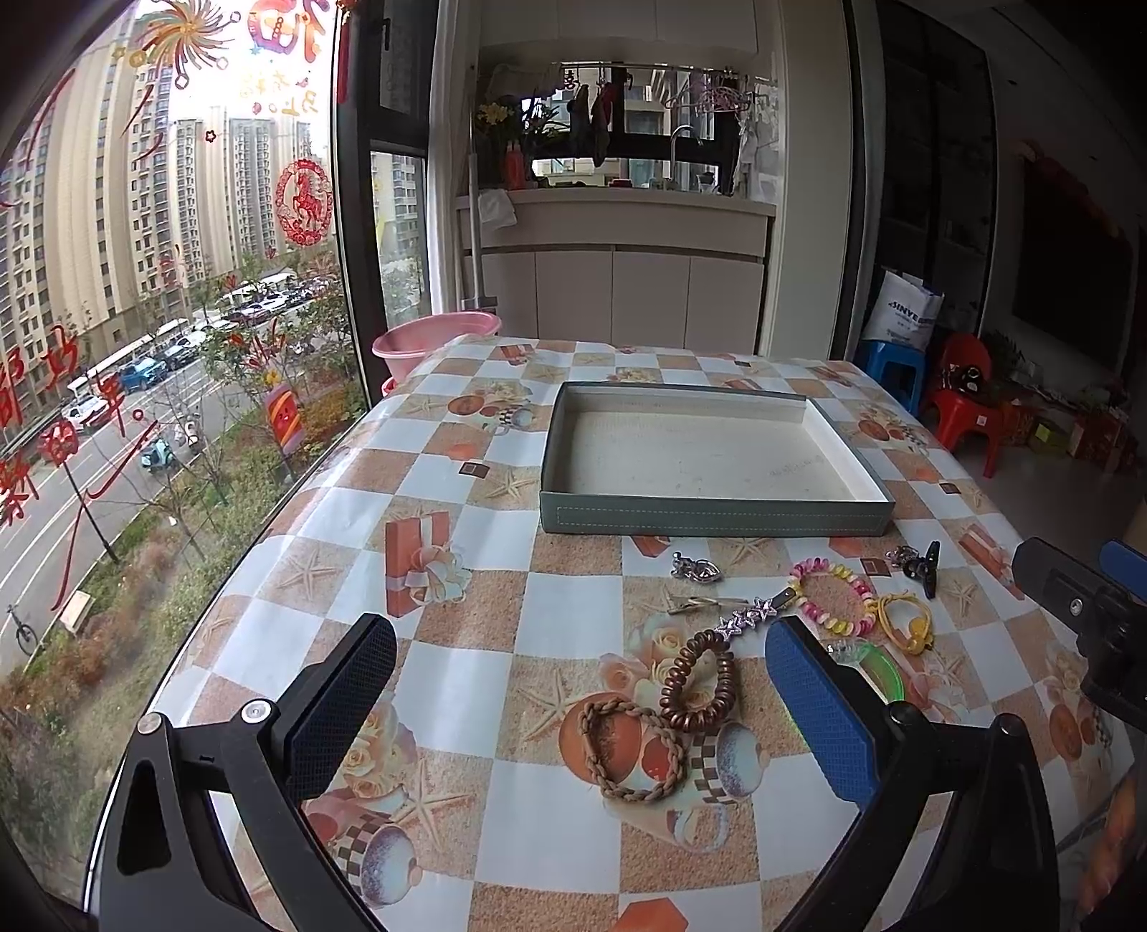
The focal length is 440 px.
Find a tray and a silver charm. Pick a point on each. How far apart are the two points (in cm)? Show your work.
Tray: pixel (674, 461), depth ≈ 39.9 cm
Silver charm: pixel (702, 571), depth ≈ 28.8 cm
Gap in the image plane ≈ 8.1 cm
Depth gap = 39.9 - 28.8 = 11.1 cm
Total distance = sqrt(gap in the image plane^2 + depth gap^2) = sqrt(8.1^2 + 11.1^2) = 13.7 cm
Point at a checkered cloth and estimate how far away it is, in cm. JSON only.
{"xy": [416, 522], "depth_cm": 32.5}
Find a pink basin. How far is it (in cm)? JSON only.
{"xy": [424, 338], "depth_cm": 132.2}
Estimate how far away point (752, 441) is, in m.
0.431
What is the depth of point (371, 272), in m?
1.116
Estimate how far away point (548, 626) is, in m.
0.257
